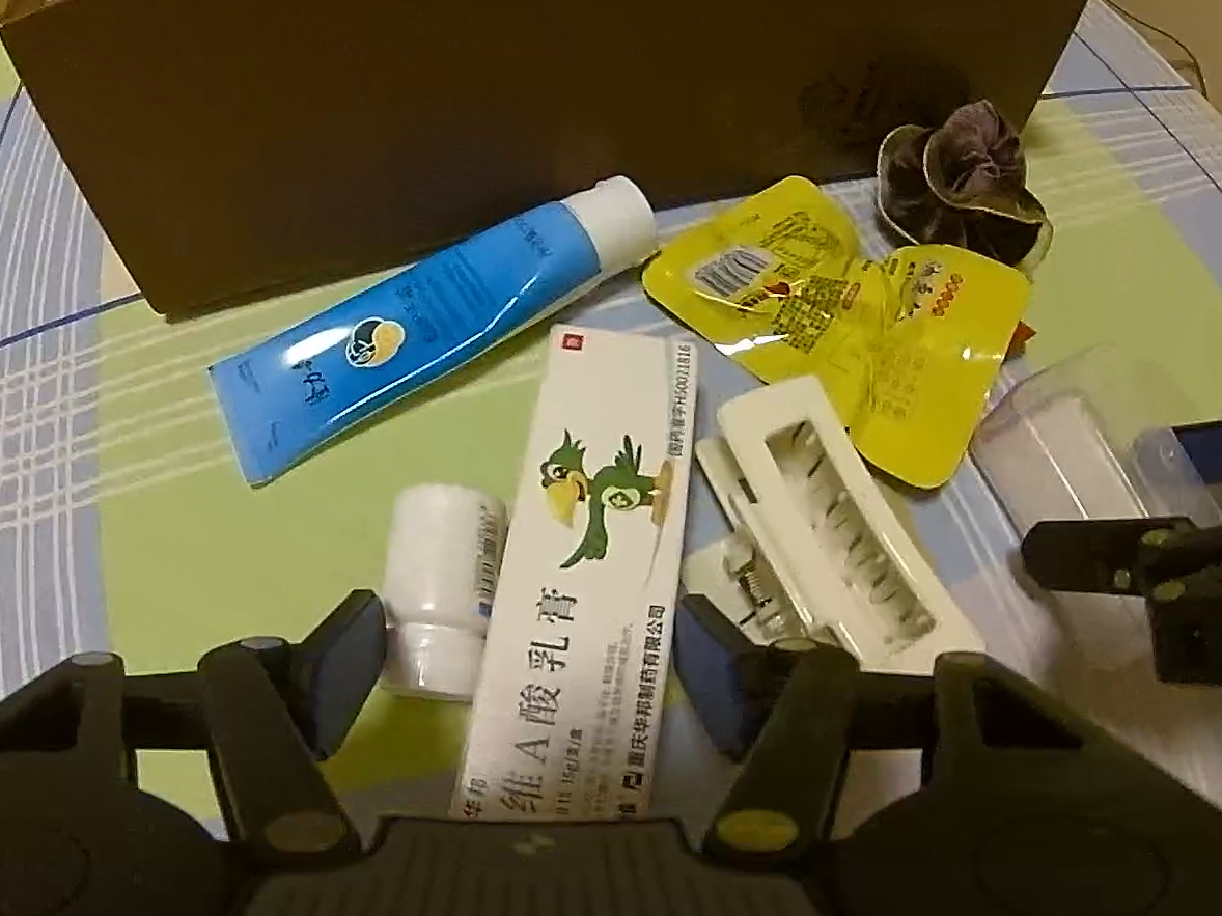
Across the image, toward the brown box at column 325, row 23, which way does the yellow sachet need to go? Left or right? left
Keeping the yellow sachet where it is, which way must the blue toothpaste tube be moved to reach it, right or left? right
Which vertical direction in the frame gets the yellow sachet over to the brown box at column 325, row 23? up
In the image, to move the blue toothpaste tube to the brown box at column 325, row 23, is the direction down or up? up
